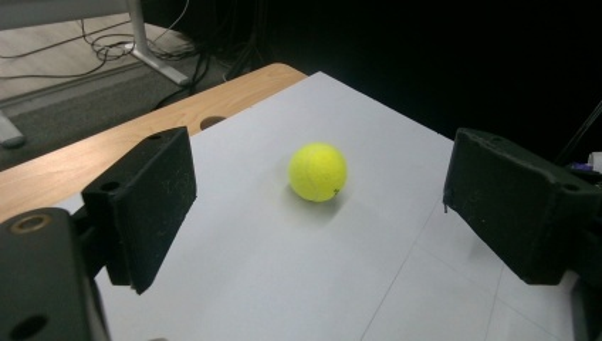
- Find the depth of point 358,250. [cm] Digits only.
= 32.6
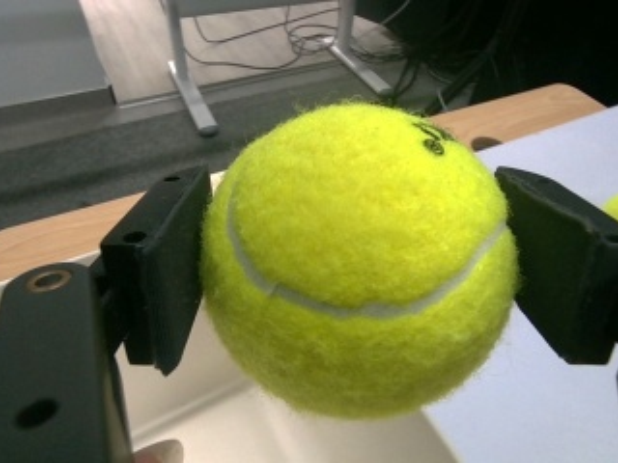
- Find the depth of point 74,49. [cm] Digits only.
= 144.7
